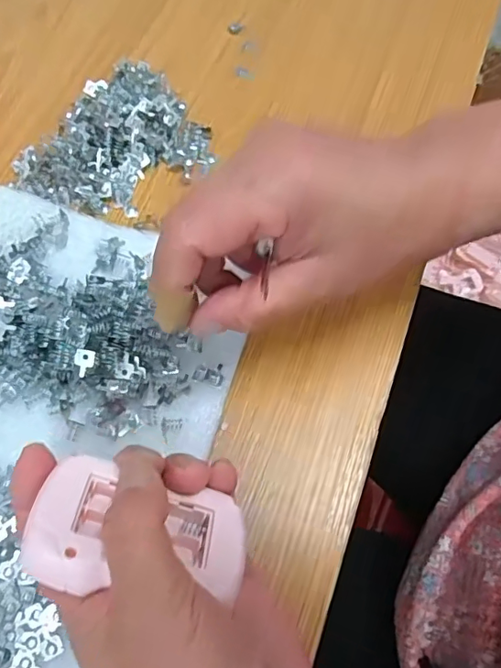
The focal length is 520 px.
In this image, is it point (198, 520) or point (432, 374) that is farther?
point (432, 374)

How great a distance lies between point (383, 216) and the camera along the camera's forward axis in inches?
8.51

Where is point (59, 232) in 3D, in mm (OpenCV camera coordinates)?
(-118, -62, 311)

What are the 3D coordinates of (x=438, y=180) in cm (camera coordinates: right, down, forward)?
(7.4, -6.0, 22.4)

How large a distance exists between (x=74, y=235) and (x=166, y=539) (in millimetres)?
211

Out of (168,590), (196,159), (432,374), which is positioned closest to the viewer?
(168,590)

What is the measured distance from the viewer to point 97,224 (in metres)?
0.323

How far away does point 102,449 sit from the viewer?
255mm

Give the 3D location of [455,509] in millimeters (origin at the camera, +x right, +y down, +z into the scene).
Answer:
(130, 114, 342)

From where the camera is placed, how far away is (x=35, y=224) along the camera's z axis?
31.5 centimetres

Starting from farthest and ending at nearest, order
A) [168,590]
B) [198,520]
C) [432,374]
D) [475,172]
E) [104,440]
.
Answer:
[432,374] → [104,440] → [475,172] → [198,520] → [168,590]

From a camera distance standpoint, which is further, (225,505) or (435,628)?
(435,628)

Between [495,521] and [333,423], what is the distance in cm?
12.6

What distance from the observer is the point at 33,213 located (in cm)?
32.0

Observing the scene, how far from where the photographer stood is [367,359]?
0.289 metres

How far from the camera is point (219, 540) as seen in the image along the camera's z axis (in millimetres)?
200

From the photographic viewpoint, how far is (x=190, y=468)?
7.91 inches

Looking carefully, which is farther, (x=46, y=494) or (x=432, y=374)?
(x=432, y=374)

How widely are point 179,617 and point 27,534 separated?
65 mm

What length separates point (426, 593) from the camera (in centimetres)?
30.6

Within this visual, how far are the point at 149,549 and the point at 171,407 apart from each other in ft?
0.350

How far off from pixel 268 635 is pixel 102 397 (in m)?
0.141

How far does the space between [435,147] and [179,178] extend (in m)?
0.176
